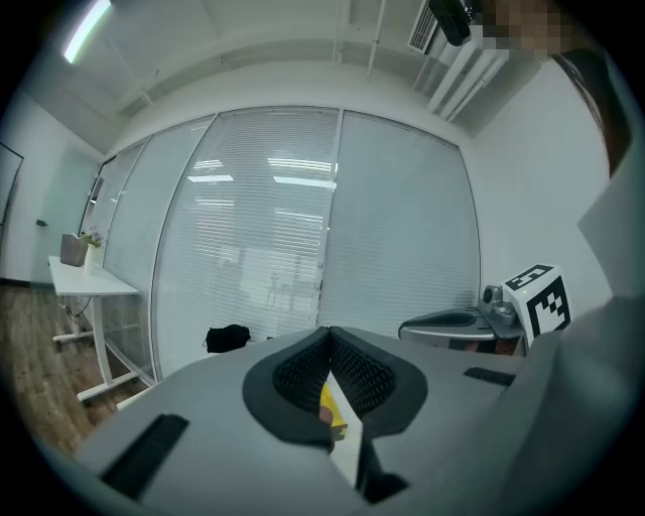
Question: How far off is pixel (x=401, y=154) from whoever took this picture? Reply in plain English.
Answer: Approximately 87.1 centimeters.

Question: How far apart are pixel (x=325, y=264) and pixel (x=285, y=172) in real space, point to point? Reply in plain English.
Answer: About 58.1 centimeters.

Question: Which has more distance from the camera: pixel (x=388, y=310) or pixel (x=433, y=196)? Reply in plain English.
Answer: Farther: pixel (x=433, y=196)

